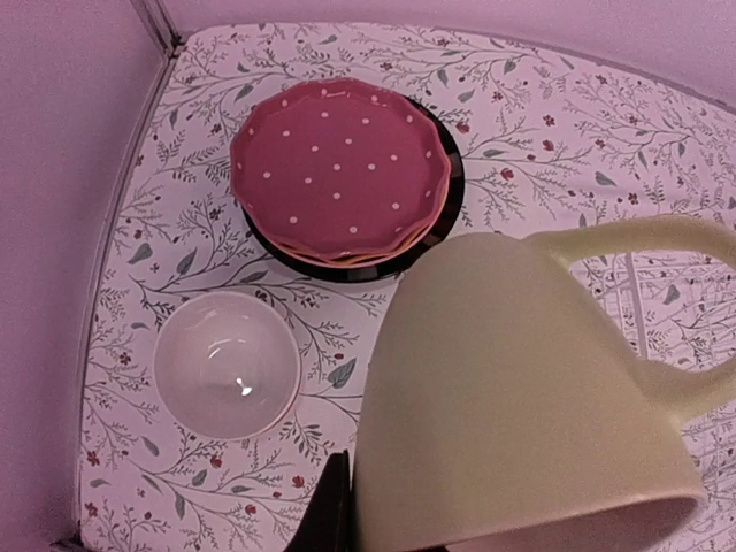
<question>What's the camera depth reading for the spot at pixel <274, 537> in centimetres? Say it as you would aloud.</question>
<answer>thirty-one centimetres</answer>
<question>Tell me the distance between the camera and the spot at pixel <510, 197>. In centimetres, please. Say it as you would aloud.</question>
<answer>thirty-nine centimetres</answer>
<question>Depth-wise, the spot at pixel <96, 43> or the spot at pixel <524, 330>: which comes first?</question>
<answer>the spot at pixel <524, 330></answer>
